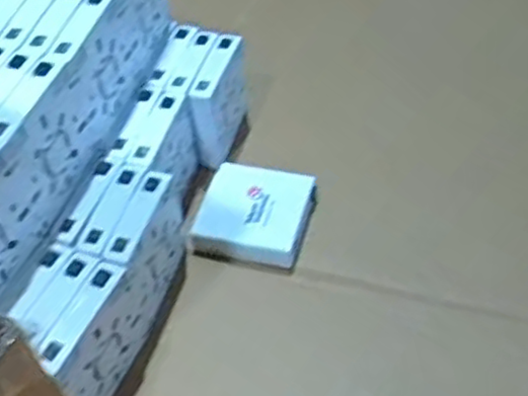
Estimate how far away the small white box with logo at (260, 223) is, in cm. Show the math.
Endpoints: (199, 204), (308, 224)
Real size ≈ 9.3 cm
Apparent size = √((308 − 199)² + (224 − 204)²) = 111 px
Focal length ≈ 690 px
Depth = focal length × real size ÷ apparent size = 690 × 9.3 ÷ 111 = 57.8 cm
